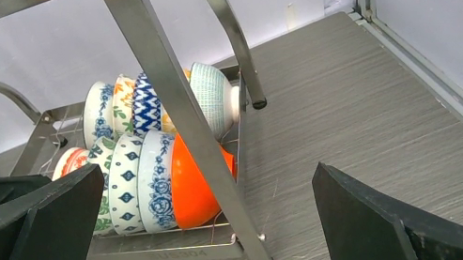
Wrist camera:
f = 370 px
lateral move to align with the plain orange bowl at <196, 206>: 1.3 cm left.
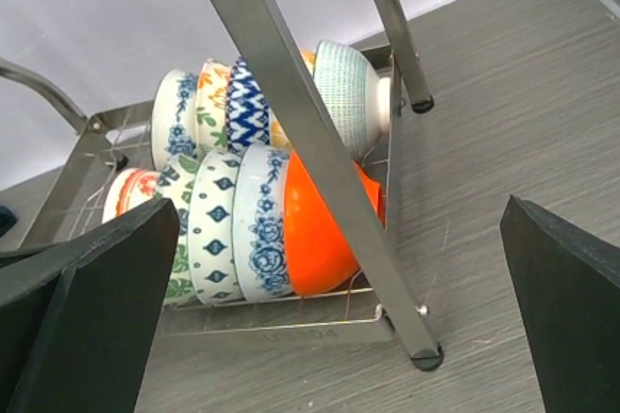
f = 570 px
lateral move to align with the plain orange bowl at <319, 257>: 1.5 cm left.
